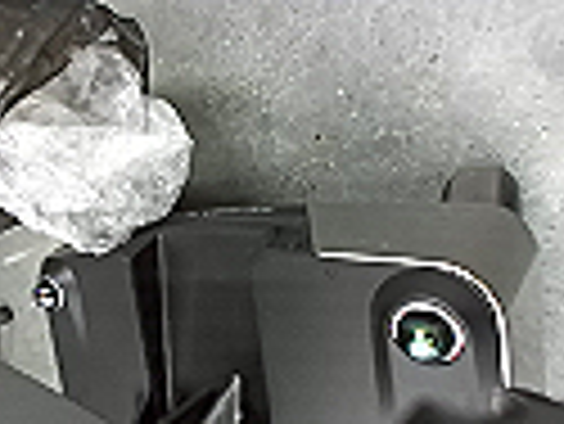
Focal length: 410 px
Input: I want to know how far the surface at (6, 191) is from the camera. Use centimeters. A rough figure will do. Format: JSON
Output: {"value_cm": 46}
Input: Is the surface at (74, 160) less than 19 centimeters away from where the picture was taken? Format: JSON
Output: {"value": false}
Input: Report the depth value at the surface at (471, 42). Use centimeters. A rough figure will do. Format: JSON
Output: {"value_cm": 47}
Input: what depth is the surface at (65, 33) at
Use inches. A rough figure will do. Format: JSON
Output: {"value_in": 18}
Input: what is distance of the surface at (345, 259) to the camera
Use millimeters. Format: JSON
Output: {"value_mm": 343}
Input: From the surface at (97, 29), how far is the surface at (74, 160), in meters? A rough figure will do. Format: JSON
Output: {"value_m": 0.16}
